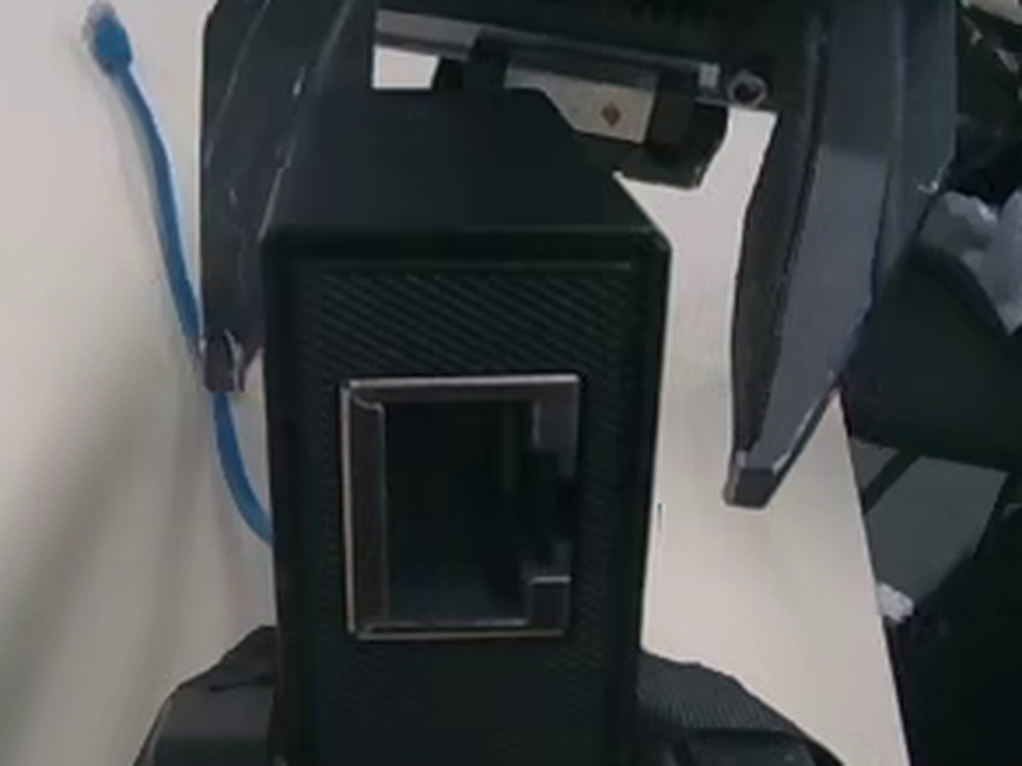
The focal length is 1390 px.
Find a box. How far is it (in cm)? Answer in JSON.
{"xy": [463, 736], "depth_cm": 7.8}
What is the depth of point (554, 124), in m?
0.10
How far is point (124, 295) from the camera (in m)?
0.37
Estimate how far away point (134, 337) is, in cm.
35.2
